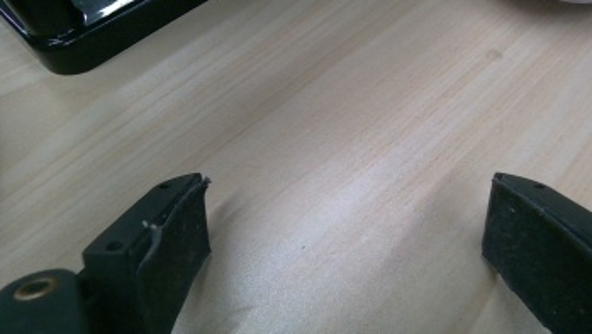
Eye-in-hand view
The distance from the camera to pixel column 458, row 73 is 13.3 cm.
The distance from the camera to pixel column 523, row 111 is 12.4 cm.
The distance from the camera to pixel column 290, row 180 is 11.4 cm.
